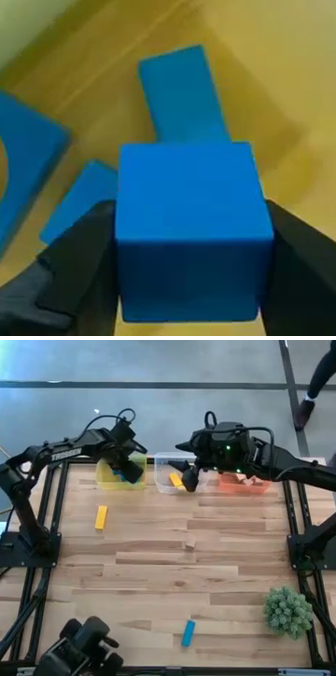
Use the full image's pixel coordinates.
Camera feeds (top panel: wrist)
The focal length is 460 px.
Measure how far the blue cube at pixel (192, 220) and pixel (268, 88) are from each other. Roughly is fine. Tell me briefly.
~11 centimeters
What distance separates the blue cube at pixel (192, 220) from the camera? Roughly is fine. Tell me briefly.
Roughly 9 centimeters.
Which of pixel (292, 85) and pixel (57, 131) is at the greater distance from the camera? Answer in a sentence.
Pixel (292, 85) is the more distant one.
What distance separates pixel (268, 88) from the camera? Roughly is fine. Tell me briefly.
About 18 centimeters from the camera.
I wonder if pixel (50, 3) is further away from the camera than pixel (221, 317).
yes
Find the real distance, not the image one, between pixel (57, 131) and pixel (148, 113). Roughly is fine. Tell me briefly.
Close to 4 centimeters.
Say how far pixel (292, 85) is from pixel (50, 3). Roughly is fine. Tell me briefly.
Estimated: 9 centimeters.
